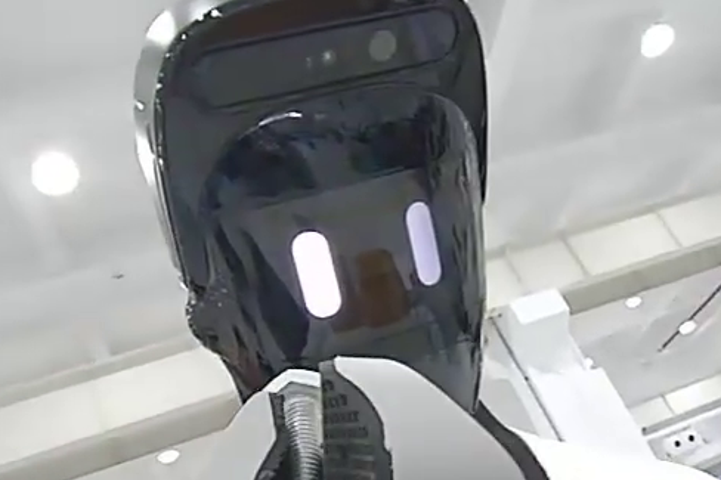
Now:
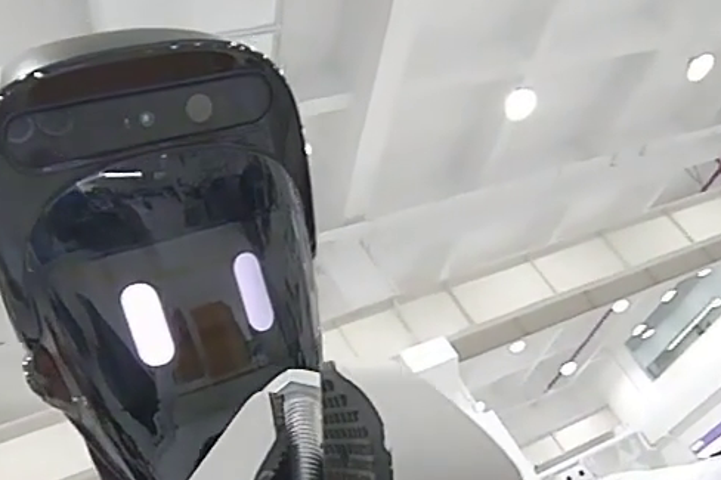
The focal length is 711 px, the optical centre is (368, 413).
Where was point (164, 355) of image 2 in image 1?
[332, 304]
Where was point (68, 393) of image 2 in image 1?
[226, 335]
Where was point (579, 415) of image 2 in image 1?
[694, 378]
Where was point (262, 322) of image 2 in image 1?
[430, 273]
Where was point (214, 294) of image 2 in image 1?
[379, 241]
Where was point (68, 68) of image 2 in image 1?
[251, 4]
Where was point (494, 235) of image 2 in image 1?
[617, 183]
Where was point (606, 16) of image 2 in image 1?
out of view
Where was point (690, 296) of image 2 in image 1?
out of view
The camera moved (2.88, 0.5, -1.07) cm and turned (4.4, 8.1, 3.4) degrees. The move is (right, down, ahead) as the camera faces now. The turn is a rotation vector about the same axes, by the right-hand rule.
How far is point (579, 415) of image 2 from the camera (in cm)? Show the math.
Match in image 1: (694, 378)
Lens distortion: too large to triangulate
Depth by eye ≈ 748.0 cm
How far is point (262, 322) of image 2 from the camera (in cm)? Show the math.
Match in image 1: (430, 273)
Lens distortion: small
Corrected for the turn = (430, 273) rotated by (-4.4, -8.1, -3.4) degrees = (322, 329)
Parallax in x = 322 − 262 = 60 px
Pixels from centre = 322 − 368 = -46 px
Depth = (focal length × move right − pixels from centre × move ahead) / parallax = (711 × 2.88 − (-46) × (-1.07)) / 60 = (2047.68 − 49.22) / 60 = 1998.46 / 60 = 33.3 cm
